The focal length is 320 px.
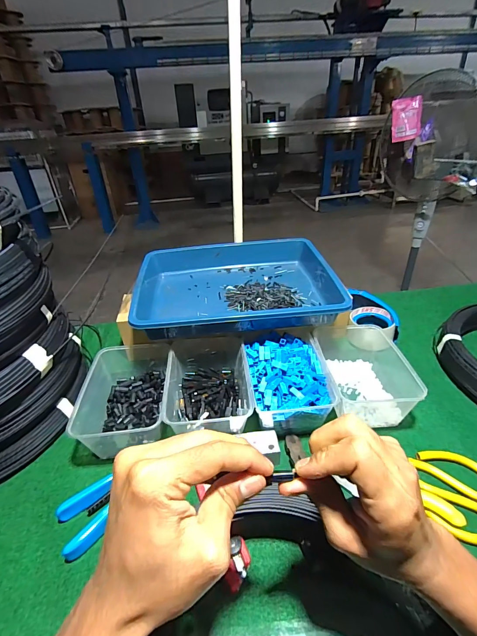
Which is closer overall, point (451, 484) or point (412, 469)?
point (412, 469)

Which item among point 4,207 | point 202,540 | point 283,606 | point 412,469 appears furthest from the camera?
point 4,207

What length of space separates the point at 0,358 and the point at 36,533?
0.684 ft

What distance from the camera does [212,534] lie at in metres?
0.177

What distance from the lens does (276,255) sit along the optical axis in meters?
0.714

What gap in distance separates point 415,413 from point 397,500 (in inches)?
13.68

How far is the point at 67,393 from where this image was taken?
1.629 feet

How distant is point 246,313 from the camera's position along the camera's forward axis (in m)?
0.558

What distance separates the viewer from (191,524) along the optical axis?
180mm

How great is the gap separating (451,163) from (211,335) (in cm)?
61.7

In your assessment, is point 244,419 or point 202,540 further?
point 244,419

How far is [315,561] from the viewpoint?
1.061ft

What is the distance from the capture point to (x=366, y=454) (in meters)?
0.189

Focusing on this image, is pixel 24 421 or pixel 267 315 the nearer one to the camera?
pixel 24 421

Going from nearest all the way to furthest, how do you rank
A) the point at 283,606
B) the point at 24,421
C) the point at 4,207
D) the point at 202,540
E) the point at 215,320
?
1. the point at 202,540
2. the point at 283,606
3. the point at 4,207
4. the point at 24,421
5. the point at 215,320

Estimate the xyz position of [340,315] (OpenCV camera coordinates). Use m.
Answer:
(0.197, -0.005, 0.623)

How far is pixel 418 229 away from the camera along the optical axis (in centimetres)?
146.7

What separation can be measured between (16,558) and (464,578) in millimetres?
423

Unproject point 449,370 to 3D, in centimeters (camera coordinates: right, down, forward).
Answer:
(35.2, 8.7, 53.9)

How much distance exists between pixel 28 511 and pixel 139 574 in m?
0.326

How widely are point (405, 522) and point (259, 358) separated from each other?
1.086ft

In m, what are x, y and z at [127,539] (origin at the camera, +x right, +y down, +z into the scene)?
(-0.059, 0.117, 0.171)

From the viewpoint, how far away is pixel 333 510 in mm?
218
